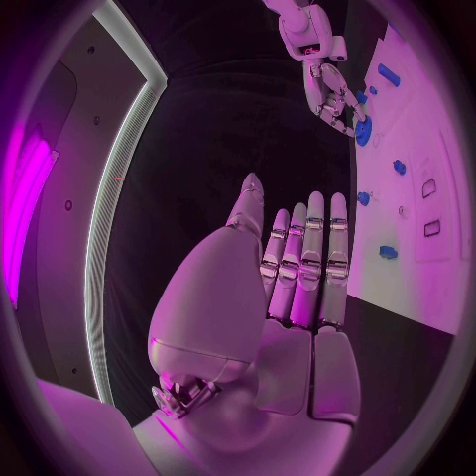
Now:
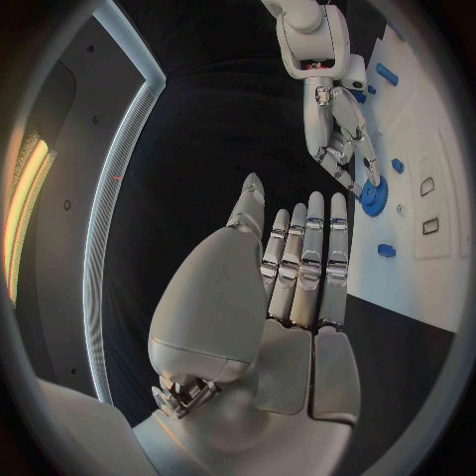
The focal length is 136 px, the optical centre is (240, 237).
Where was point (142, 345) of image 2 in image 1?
[142, 345]
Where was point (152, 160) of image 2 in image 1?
[153, 160]
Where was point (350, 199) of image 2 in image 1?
[352, 201]
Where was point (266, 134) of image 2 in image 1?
[266, 134]
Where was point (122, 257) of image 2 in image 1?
[123, 257]
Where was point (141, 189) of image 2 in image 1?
[142, 190]
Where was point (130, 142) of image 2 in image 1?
[131, 142]
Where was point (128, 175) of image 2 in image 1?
[129, 175]
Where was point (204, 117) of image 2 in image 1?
[205, 117]
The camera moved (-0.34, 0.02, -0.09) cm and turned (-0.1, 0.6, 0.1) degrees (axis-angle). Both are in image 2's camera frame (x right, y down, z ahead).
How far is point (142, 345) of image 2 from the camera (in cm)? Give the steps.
In image 1: (142, 345)
Lens distortion: too large to triangulate
Depth ≈ 58.1 cm
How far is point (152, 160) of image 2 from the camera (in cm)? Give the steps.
In image 1: (153, 160)
Lens distortion: too large to triangulate
Depth ≈ 84.9 cm
